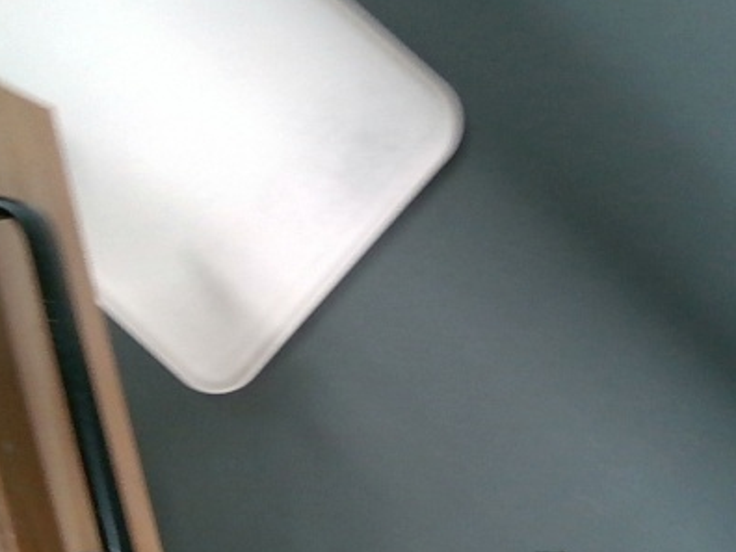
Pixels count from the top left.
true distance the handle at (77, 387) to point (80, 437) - 14 mm
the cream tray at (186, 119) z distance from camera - 504 mm
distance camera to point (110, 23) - 507 mm
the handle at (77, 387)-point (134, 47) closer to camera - the handle at (77, 387)
